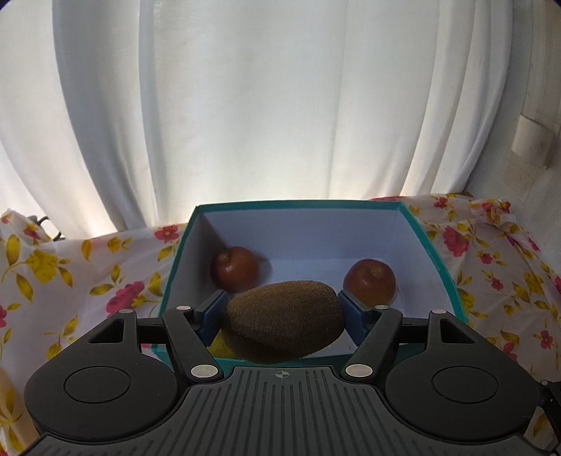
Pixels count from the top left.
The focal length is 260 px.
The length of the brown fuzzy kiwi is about 0.059 meters.
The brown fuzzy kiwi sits 0.115 meters from the camera.
